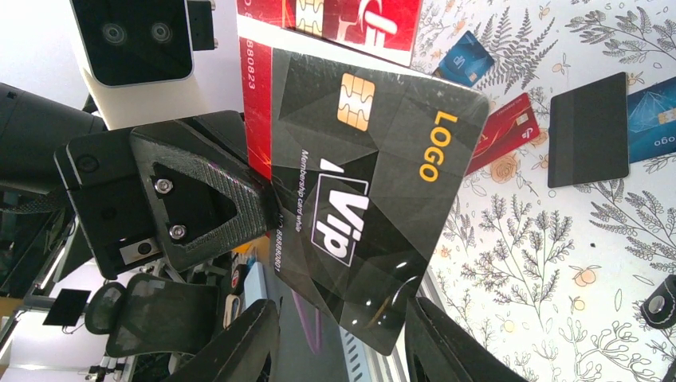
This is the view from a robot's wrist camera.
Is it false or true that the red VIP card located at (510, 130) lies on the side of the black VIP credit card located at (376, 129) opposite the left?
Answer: true
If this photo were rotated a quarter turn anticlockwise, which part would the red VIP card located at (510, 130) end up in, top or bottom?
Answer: top
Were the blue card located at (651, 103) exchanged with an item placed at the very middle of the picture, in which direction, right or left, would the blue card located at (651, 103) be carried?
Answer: left
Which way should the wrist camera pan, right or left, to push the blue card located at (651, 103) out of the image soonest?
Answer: left
